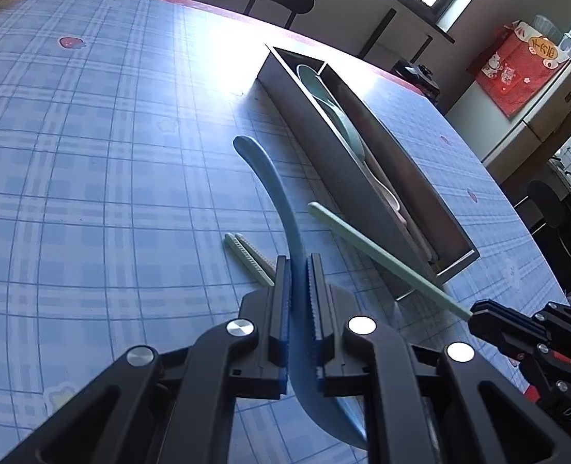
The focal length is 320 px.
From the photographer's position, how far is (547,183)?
2.551 meters

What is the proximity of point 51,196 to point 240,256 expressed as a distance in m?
0.114

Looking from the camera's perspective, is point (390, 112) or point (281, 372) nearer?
point (281, 372)

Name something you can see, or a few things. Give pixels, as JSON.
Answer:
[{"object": "blue spoon", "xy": [271, 187]}]

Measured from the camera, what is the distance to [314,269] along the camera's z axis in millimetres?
110

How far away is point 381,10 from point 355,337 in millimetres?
1598

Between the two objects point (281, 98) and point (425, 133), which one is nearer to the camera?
point (281, 98)

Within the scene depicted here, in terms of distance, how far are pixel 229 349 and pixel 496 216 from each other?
1.739 ft

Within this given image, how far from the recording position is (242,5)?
39.32 inches

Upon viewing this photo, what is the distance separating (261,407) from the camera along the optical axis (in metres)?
0.137

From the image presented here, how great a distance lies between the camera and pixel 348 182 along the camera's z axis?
9.50 inches

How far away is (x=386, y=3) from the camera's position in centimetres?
115.9

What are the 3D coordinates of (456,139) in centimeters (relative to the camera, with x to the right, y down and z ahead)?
(36.8, -19.0, 59.4)

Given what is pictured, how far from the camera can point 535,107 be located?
126.9cm

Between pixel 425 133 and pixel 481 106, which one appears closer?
pixel 425 133

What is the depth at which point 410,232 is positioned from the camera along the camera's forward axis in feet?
0.901

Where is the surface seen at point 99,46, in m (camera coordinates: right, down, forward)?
(-0.178, -0.165, 0.223)

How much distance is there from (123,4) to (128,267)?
35.6cm
